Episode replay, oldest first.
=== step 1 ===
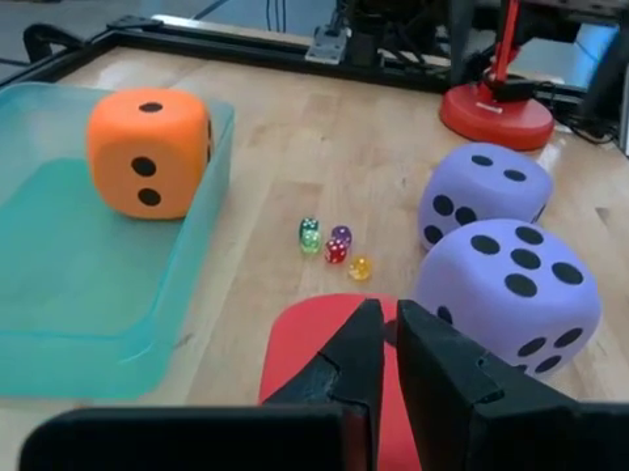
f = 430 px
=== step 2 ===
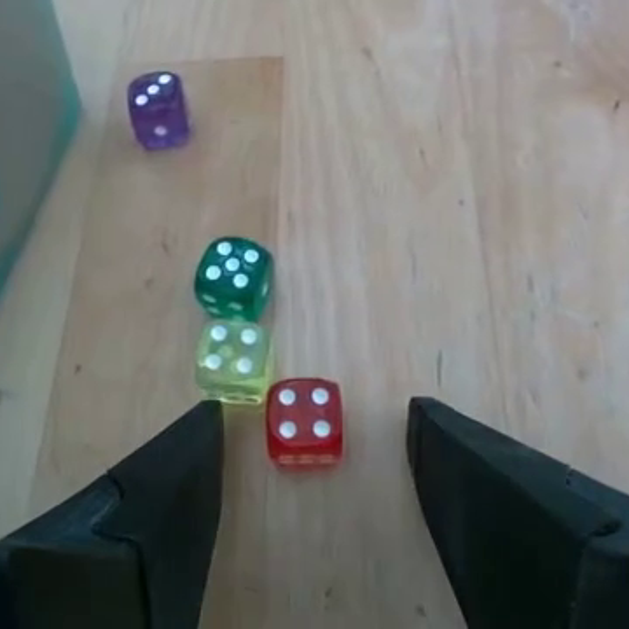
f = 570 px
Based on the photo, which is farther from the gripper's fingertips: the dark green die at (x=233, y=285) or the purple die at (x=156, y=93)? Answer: purple die
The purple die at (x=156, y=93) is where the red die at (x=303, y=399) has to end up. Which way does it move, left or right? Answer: left
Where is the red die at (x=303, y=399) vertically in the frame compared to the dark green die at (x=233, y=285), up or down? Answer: down
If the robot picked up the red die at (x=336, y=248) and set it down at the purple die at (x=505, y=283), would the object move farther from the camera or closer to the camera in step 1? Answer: closer
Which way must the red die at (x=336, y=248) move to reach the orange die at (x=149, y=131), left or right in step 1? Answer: left
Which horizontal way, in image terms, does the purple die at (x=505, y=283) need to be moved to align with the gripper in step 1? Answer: left
